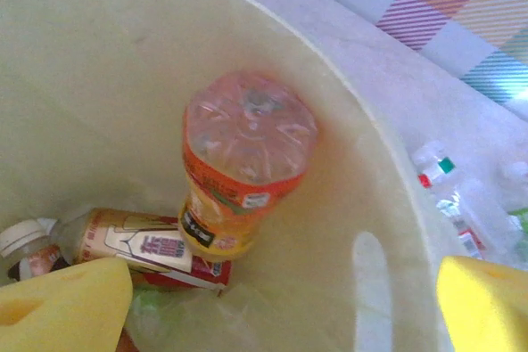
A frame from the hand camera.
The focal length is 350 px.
Question: To get to the orange label at (x=222, y=184), must the bin at (x=107, y=61) move right or left in the picture?
Answer: right

Question: Relative to the photo, should the orange label at (x=222, y=184) be pushed down or up so it arrives at the bin at (x=107, y=61)?
Answer: up

Question: Can you tell me whether moving the gripper 4.2 centimetres forward would leave its fingertips short of the orange label at (x=222, y=184)? Reply YES or NO.
Answer: YES

